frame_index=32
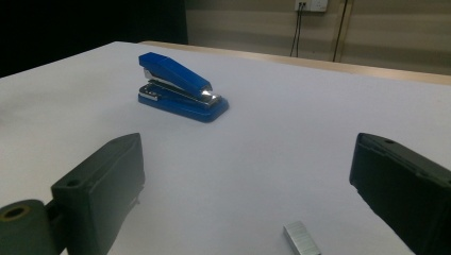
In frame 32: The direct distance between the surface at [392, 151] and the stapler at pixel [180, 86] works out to 25.0 cm.
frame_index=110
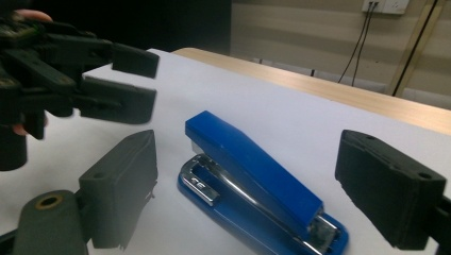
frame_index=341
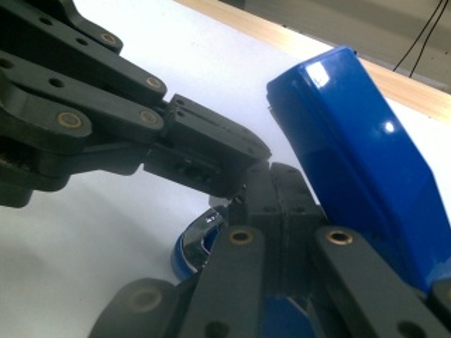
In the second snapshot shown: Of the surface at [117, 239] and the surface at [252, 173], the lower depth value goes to the surface at [117, 239].
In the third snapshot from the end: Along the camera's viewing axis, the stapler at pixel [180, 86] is 29.1 cm out.
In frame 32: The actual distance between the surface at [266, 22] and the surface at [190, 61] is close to 115.9 cm.
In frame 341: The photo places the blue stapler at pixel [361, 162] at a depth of 6.2 cm.
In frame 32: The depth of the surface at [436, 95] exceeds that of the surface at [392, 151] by 22.0 cm.
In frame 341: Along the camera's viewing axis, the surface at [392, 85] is 30.8 cm out.
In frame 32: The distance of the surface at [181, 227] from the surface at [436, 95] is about 34.8 cm.
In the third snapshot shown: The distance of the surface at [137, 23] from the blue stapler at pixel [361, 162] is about 31.8 cm.
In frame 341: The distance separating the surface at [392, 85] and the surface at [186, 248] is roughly 28.7 cm.
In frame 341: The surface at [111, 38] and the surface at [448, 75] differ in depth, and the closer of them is the surface at [111, 38].
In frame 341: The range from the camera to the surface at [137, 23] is 31.8 cm.
